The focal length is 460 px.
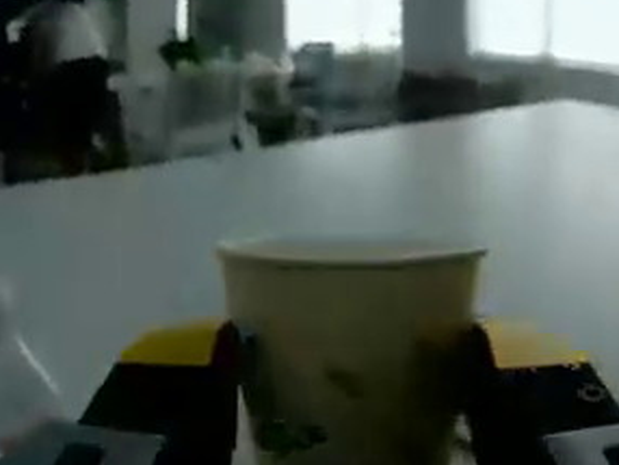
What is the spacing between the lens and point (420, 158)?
1004 mm

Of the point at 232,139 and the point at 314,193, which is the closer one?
the point at 314,193

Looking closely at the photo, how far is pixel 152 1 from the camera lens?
4.699 m

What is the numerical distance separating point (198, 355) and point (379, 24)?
3605 millimetres

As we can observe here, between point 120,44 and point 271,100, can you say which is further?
point 120,44

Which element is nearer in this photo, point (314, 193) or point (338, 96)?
point (314, 193)

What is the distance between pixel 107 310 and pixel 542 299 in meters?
0.465

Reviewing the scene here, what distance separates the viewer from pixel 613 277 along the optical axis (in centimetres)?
46.6

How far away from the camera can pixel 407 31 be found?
300.1cm

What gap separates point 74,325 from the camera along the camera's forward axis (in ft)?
1.413

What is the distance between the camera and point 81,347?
1.314 ft

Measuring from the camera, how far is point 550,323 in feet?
1.350

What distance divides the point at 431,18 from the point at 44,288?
2.981m

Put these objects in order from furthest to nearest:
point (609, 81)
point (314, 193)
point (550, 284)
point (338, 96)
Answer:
point (338, 96) → point (609, 81) → point (314, 193) → point (550, 284)

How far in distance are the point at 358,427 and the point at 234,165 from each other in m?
0.924

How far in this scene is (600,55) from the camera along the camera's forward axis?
1918 mm

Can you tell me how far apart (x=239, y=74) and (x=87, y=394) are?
2.101 meters

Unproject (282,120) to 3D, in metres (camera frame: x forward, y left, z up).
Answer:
(2.926, 0.180, 0.727)

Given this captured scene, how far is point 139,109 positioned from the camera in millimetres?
2576

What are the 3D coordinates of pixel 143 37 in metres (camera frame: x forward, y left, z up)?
(4.757, 1.980, 2.165)

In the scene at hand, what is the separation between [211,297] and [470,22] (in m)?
2.713

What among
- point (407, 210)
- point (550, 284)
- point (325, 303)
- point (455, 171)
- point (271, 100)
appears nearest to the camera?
point (325, 303)

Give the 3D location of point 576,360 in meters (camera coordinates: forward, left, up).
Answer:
(0.084, -0.055, -0.030)
